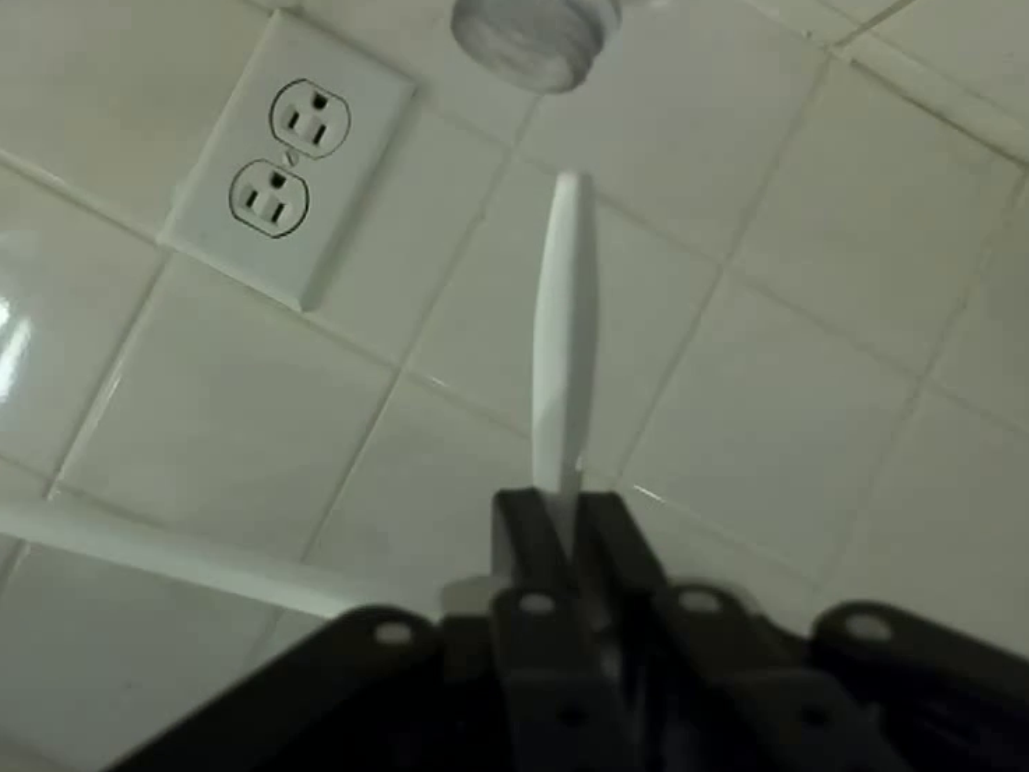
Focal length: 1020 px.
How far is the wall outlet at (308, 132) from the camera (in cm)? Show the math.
Physical size ≈ 11.1 cm
Edge pixels: (235, 276), (352, 46)
Size in pixels = √((352 - 235)² + (276 - 46)²) = 258 px
Distance from the camera = focal length · physical size / size in pixels = 1020 · 11.1 / 258 = 43.9 cm
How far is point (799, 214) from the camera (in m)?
0.470
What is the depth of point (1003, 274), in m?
0.482
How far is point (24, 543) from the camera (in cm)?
43.8
